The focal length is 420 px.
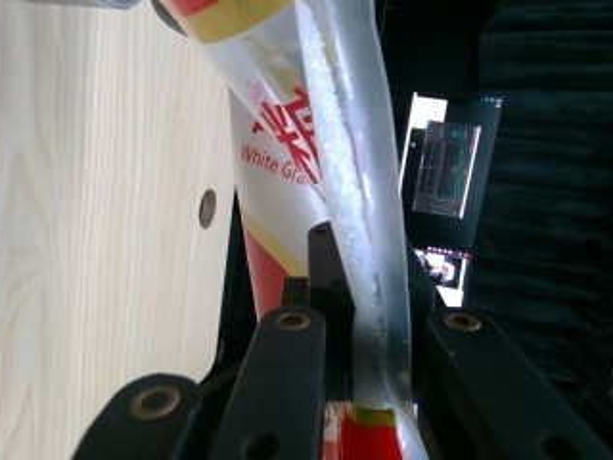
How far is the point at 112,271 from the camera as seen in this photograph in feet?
1.155

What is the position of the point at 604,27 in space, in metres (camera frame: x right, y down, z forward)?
(1.309, -0.888, 1.779)

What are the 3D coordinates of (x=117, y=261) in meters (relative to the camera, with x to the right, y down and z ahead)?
(-0.160, 0.027, 0.358)

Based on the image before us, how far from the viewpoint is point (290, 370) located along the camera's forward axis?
0.200 feet

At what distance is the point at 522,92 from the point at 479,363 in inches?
84.50

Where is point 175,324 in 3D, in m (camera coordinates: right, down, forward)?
(-0.151, 0.110, 0.485)

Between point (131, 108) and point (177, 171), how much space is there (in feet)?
0.322

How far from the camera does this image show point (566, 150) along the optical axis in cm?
186.9

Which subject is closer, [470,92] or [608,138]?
[470,92]

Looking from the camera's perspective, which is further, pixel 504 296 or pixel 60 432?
pixel 504 296

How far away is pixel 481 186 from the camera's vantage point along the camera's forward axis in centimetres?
168.0

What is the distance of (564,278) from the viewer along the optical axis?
6.367 feet

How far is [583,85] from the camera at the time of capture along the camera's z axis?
5.976 ft

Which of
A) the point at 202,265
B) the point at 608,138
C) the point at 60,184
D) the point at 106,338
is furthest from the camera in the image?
the point at 608,138

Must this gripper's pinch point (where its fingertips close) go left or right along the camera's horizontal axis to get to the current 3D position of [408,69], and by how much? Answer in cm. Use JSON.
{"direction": "right", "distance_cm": 40.5}

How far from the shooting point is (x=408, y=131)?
5.534ft

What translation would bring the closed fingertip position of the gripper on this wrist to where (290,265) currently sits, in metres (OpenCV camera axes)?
(-0.017, 0.006, 0.033)

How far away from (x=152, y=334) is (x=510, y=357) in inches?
16.94

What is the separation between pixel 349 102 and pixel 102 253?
0.318m

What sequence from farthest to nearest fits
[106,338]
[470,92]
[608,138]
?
[608,138], [470,92], [106,338]

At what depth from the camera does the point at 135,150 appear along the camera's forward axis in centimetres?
35.5

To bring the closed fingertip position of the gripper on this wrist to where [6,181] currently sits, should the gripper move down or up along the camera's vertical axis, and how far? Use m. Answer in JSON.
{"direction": "up", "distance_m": 0.035}

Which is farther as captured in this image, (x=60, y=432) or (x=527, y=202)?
(x=527, y=202)

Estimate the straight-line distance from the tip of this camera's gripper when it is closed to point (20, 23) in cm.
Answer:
24.2

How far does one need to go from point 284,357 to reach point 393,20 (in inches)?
74.67

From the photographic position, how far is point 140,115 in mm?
355

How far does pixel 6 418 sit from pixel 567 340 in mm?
2277
